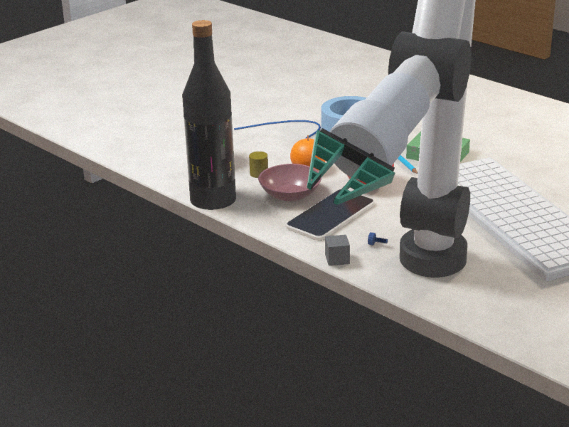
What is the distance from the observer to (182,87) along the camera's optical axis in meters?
2.237

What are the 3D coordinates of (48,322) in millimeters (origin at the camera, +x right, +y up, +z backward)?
(-592, -274, -2768)

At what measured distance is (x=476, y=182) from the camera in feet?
5.928

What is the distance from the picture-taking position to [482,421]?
2394 millimetres

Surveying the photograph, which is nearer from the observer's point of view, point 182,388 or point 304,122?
point 304,122

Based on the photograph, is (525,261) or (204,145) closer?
(525,261)

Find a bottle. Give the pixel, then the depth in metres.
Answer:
(208, 127), 1.714 metres

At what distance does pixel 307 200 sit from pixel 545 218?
0.379m

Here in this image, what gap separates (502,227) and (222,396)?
1.019 metres

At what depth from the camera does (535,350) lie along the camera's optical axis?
143.0 cm

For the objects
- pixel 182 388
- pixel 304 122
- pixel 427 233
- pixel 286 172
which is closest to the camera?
pixel 427 233

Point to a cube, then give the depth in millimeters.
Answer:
[337, 250], 1614 millimeters

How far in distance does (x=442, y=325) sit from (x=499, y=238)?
24.1 cm

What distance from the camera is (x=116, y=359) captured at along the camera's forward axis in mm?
2625

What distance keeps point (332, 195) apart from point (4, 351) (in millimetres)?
1204

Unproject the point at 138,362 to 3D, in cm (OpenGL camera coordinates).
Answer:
(-34.6, -35.2, -261.3)

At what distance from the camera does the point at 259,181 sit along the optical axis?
5.903ft

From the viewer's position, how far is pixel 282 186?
184.2cm

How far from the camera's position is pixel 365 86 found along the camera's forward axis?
221.9cm
